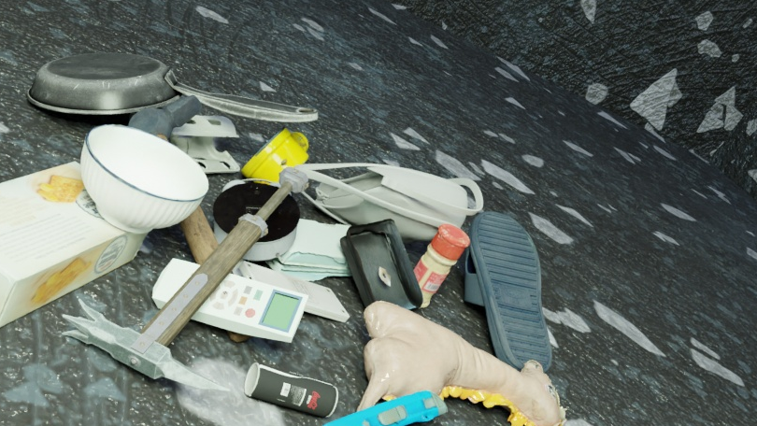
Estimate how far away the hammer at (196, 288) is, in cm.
80.4
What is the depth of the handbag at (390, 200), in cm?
108.5
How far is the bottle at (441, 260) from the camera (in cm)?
105.0
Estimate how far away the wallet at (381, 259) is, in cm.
101.1
